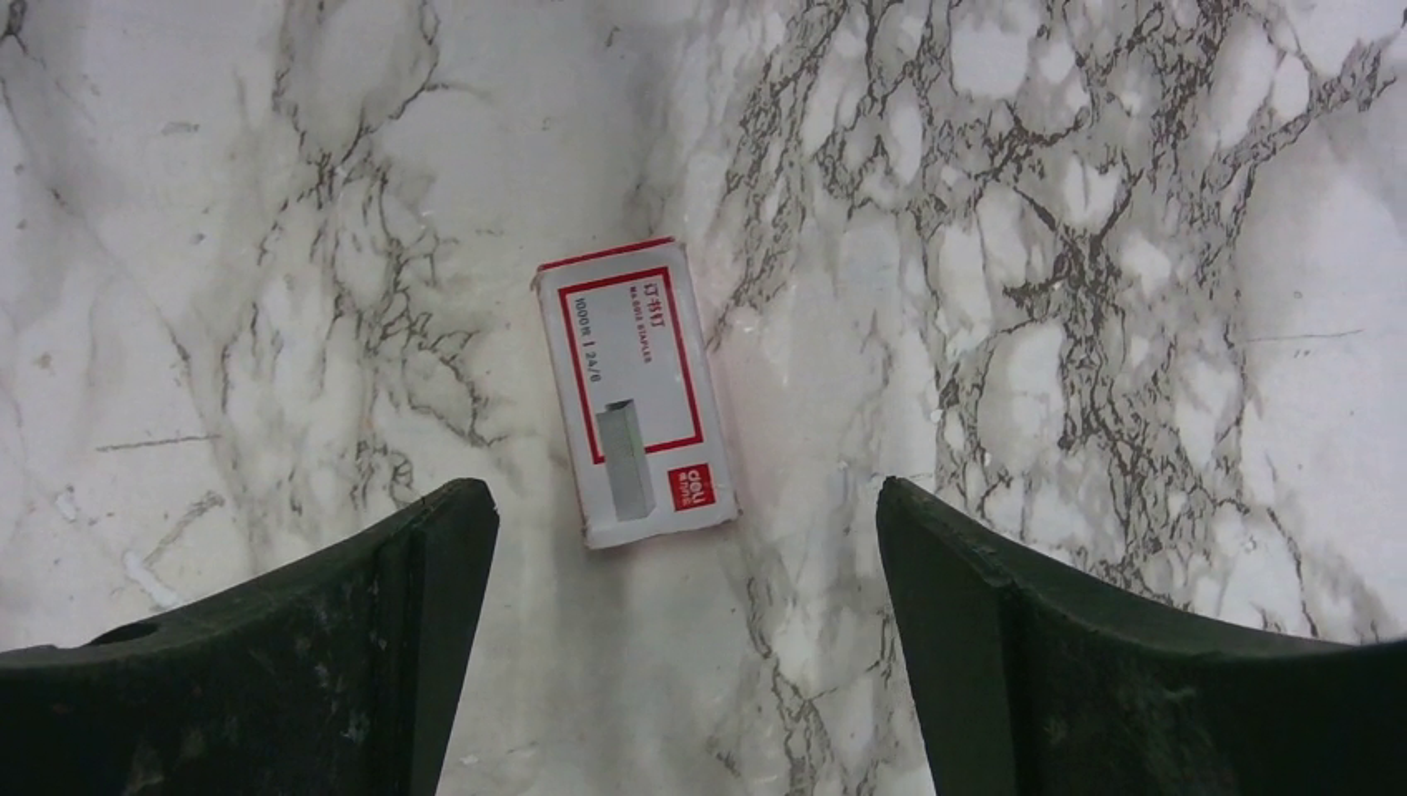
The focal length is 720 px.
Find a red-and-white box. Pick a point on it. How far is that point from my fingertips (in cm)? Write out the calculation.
Where the fingertips would meet: pixel (682, 494), depth ~ 14.9 cm
Red-and-white box: pixel (618, 291), depth ~ 17.3 cm
Forward = object depth - fingertip depth = 17.3 - 14.9 = 2.4 cm
Right of the fingertips ~ -1.6 cm
Down from the fingertips ~ -4.6 cm
Total distance = sqrt(forward**2 + right**2 + down**2) = sqrt(2.4**2 + (-1.6)**2 + (-4.6)**2) = 5.4 cm
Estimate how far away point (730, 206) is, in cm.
18.9
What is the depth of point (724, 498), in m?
0.173
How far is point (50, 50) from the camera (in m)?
0.188
